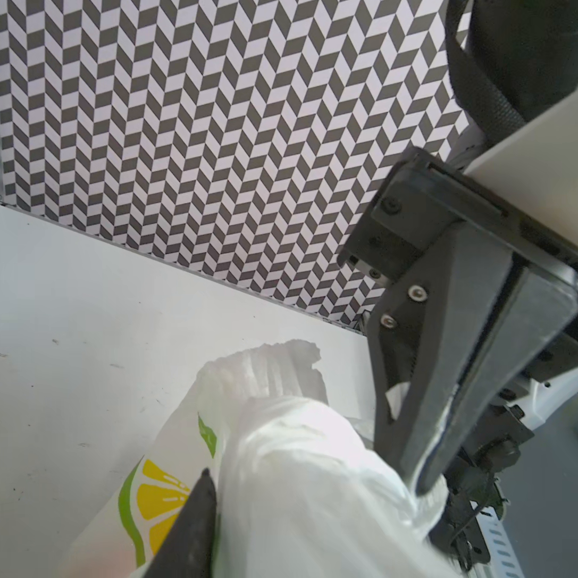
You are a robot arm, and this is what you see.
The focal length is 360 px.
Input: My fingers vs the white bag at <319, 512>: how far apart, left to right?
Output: right: 0.013 metres
